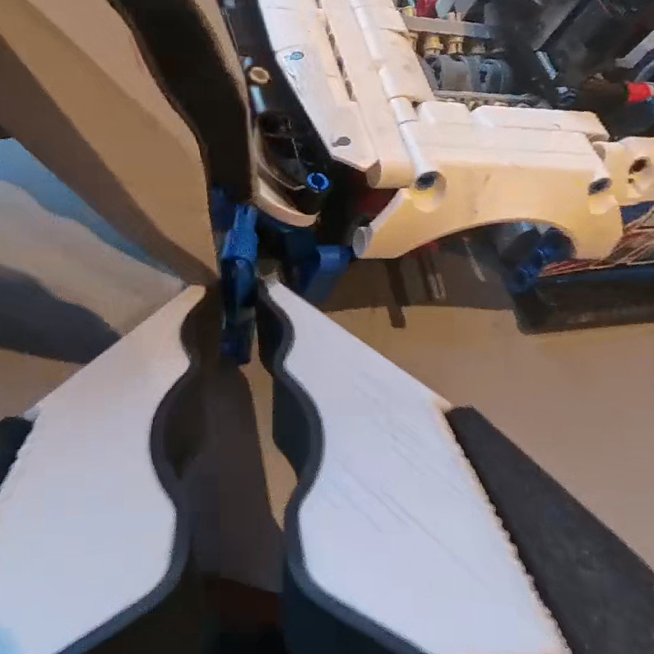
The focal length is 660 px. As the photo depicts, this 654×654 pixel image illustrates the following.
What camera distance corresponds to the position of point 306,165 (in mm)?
154

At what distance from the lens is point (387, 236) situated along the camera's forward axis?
0.16 metres

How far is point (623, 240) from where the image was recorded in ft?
0.66

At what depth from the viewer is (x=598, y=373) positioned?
0.21m

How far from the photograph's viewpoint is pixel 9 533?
72 millimetres

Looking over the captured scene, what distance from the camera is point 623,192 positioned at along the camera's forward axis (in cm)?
18.6

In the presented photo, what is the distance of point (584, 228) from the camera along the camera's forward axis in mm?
176

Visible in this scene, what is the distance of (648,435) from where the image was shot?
205 millimetres
